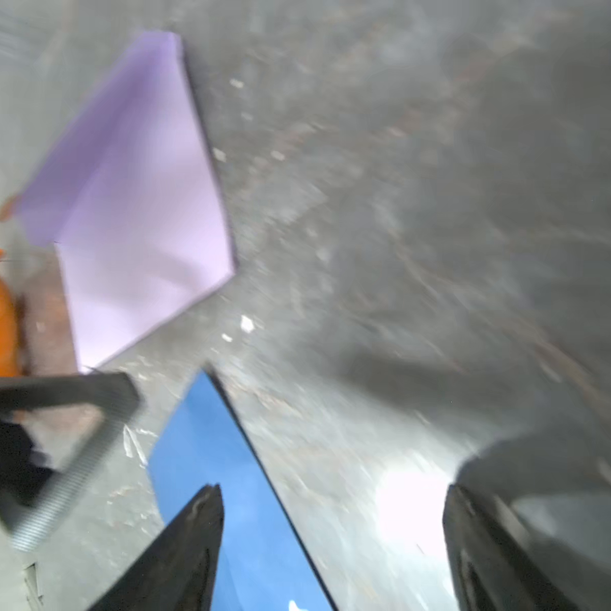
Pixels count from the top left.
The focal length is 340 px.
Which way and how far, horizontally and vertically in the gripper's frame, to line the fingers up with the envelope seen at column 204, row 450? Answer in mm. 69 mm to the left, then 51 mm down
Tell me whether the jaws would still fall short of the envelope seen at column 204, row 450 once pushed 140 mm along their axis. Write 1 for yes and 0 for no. 0
